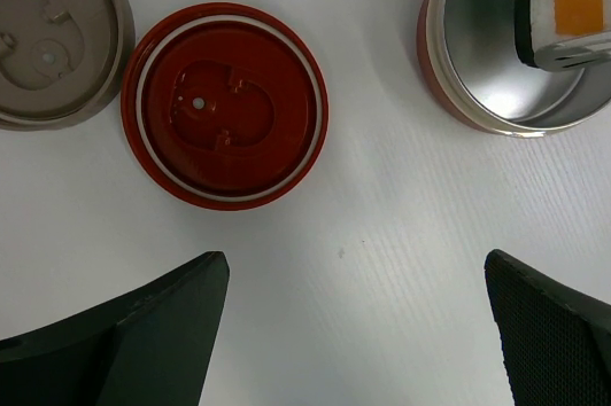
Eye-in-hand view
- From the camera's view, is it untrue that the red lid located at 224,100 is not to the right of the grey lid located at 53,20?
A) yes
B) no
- A)
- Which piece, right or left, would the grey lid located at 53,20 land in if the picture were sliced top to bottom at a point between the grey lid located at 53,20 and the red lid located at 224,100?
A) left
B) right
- A)
